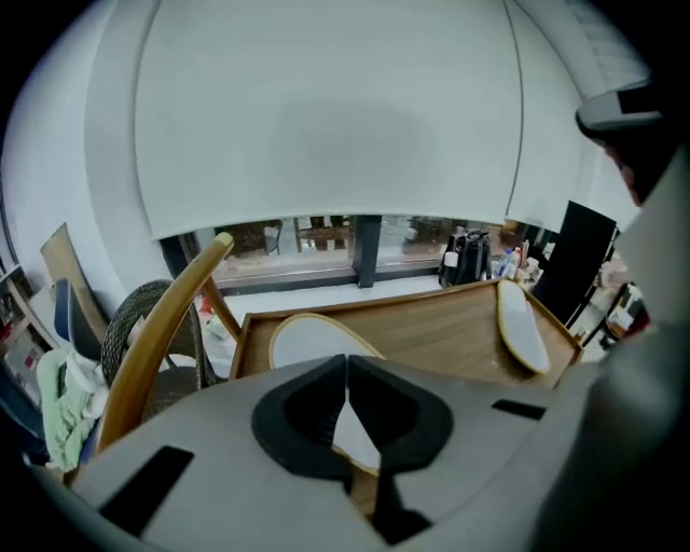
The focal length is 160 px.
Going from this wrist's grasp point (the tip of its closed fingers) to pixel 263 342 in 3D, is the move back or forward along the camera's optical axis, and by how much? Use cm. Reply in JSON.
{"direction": "forward", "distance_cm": 11.2}

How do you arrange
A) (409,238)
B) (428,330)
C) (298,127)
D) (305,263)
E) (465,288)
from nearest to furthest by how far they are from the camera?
(428,330) < (465,288) < (298,127) < (305,263) < (409,238)

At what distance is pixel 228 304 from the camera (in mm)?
669

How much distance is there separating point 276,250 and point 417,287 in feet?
2.73

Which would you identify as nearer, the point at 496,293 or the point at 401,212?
the point at 496,293

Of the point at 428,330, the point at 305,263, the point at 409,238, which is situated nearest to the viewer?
the point at 428,330

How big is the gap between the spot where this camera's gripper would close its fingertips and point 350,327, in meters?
0.14

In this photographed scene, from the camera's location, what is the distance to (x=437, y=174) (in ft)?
1.70

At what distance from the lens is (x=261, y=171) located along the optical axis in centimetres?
42.1

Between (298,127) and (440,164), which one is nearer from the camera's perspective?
(298,127)

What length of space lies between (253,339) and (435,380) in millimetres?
247

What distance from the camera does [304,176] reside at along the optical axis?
1.501 feet

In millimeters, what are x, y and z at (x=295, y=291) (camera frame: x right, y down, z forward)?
(-235, 75, 772)

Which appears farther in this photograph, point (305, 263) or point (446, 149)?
point (305, 263)

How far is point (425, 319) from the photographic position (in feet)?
0.87

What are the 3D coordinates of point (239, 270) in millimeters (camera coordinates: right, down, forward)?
(-610, -36, 860)

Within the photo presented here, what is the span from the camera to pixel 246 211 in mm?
473

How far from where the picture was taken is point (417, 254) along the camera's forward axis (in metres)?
1.04

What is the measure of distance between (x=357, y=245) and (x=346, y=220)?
182 mm

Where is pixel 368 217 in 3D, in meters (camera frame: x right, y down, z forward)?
(0.092, -0.230, 0.611)

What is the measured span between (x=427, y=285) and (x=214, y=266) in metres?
0.91

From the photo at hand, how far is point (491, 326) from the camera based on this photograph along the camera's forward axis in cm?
24.5

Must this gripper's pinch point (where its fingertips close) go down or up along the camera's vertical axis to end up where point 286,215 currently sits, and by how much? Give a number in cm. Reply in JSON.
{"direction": "up", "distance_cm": 25.7}

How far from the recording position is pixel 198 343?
0.834ft

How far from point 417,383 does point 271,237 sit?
0.99 metres

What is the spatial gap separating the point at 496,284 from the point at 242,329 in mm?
580

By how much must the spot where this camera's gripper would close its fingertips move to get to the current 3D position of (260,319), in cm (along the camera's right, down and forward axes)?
(-14.5, 1.8, 13.5)
